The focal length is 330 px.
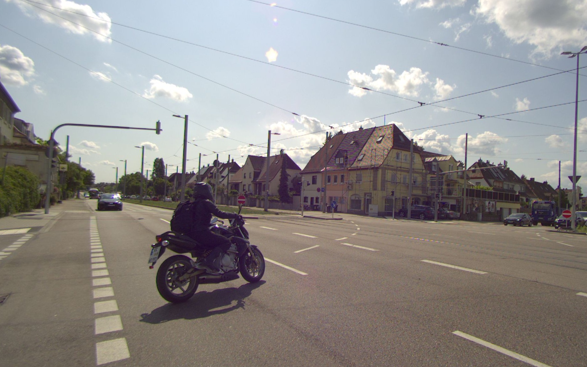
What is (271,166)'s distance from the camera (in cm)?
7038

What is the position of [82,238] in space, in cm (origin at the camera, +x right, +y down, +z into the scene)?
(-629, 157, 995)

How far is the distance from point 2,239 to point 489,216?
52.6 m

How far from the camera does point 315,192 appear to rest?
5365cm

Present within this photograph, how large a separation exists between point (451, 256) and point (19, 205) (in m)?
23.0

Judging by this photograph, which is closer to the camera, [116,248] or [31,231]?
[116,248]

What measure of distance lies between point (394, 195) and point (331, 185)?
1019 centimetres

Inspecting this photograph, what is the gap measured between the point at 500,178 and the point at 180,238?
74.7 meters

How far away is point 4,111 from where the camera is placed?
3609 cm

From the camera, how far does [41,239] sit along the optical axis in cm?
953

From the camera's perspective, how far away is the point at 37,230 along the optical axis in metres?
11.6

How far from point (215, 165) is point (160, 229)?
21.9m

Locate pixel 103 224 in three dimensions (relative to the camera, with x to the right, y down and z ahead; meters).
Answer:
(-7.89, 1.65, 13.85)

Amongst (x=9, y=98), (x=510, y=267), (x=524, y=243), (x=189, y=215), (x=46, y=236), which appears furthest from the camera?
(x=9, y=98)

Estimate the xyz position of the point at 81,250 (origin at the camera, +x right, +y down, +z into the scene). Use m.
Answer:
(-4.88, 1.49, 7.68)

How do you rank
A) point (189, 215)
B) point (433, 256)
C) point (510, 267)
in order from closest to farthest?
point (189, 215), point (510, 267), point (433, 256)

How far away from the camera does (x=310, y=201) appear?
55.1 m

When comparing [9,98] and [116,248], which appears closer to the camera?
[116,248]

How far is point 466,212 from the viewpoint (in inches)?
1693

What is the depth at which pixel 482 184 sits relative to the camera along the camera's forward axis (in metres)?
58.2

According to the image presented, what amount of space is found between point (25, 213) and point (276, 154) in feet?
190

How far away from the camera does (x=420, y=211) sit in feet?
127

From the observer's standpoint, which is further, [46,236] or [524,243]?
[524,243]
